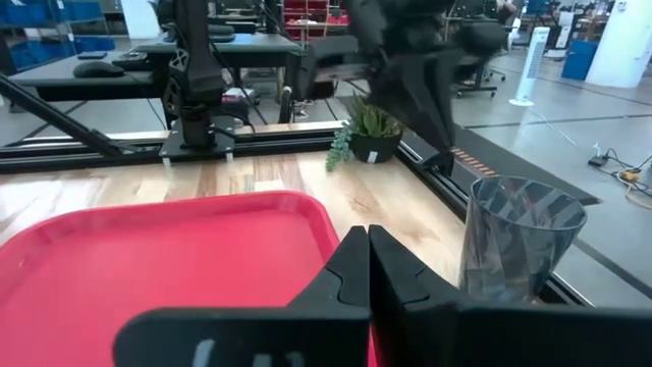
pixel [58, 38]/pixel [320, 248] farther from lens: pixel [58, 38]
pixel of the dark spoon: dark spoon not visible
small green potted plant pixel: [368, 128]
